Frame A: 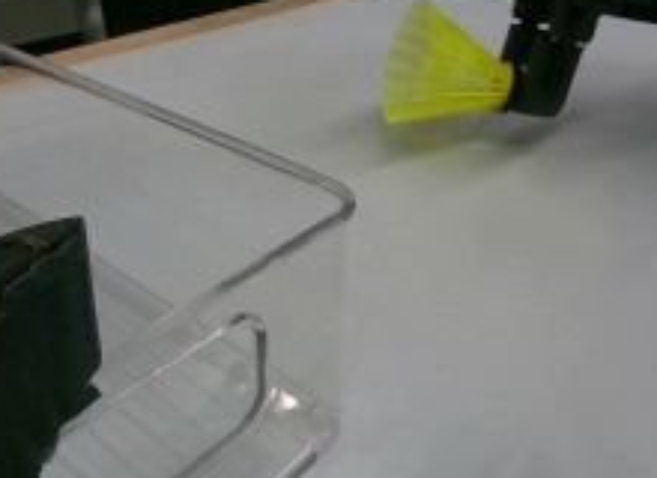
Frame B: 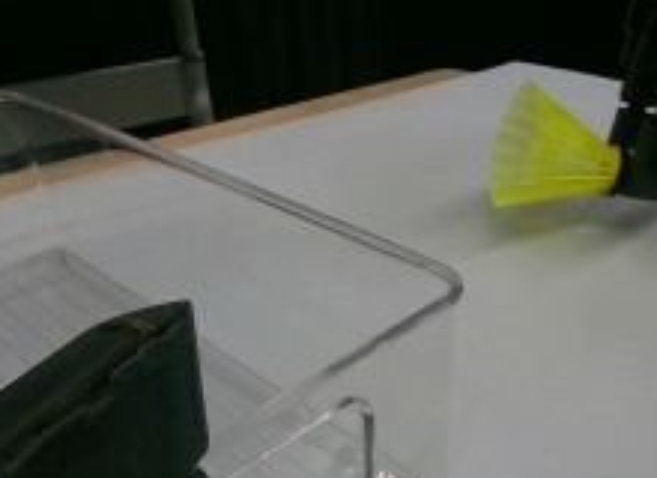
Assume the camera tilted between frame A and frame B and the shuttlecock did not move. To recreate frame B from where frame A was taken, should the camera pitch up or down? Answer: up
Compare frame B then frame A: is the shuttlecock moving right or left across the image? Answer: left
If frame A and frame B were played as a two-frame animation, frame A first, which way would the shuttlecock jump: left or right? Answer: right
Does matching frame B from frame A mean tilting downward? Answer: no
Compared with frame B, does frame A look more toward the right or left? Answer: right
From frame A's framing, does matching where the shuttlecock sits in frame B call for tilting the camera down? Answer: no
